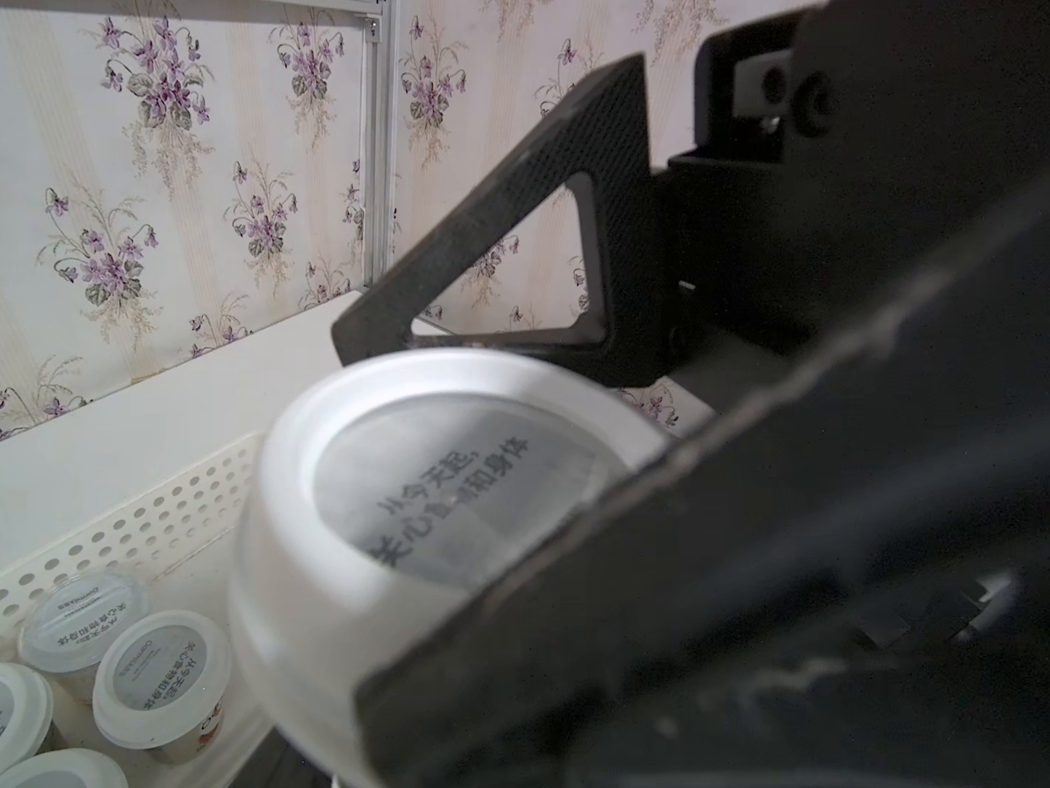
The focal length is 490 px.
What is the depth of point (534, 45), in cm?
63.9
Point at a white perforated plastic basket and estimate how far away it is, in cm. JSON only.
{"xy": [147, 539], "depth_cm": 38.9}
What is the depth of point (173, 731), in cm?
26.8
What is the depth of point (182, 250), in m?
0.63
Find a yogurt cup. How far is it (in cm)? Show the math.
Pixel: (166, 666)
Opposite edges: (100, 664), (222, 700)
Span in the image = √((222 - 100)² + (700 - 664)²) = 127 px
Real span ≈ 7.2 cm
Distance = focal length · real span / span in the image = 490 · 7.2 / 127 = 27.8 cm
